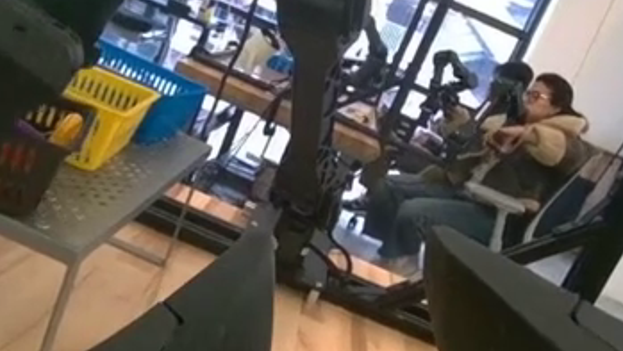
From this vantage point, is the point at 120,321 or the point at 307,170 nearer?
the point at 120,321

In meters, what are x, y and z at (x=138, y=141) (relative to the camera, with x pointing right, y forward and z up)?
(-0.168, 0.557, 0.033)

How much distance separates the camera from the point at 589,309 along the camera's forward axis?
0.241 feet

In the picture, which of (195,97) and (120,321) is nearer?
(120,321)

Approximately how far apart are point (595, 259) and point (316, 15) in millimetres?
467

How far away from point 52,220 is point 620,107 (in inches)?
177.08

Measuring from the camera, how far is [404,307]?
0.78 metres

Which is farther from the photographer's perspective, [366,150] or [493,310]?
[366,150]

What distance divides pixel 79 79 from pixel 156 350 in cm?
51.1

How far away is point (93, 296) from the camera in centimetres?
56.9

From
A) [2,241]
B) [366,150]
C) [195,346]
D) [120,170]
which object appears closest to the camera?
[195,346]

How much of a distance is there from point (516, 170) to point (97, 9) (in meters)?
2.40

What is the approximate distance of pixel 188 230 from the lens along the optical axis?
0.77 metres

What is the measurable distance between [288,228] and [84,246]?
0.42 metres

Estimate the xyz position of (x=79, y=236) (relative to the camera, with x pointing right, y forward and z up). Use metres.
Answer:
(-0.143, 0.355, -0.037)

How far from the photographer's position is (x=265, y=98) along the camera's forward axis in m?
2.06

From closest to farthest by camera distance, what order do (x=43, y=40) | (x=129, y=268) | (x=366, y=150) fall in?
(x=43, y=40) < (x=129, y=268) < (x=366, y=150)

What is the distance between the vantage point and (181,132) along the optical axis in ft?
2.10

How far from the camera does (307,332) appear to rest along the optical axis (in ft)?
2.21

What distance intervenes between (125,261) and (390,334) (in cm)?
34.0

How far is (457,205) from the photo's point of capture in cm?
249.2

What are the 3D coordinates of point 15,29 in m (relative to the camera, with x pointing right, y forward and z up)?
(-0.121, 0.231, 0.060)

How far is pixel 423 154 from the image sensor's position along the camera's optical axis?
2.74 m
